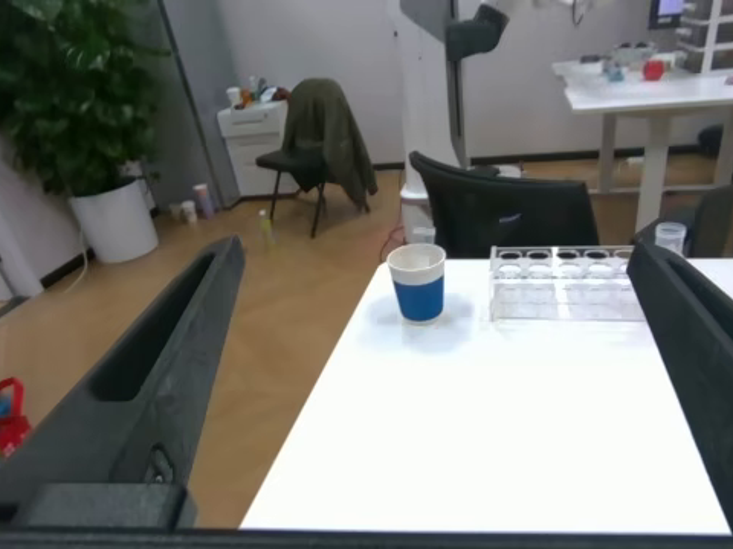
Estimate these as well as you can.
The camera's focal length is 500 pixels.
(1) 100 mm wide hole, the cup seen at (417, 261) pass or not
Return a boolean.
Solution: True
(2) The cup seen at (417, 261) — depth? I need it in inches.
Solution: 26.5
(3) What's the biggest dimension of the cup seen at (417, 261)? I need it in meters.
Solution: 0.104
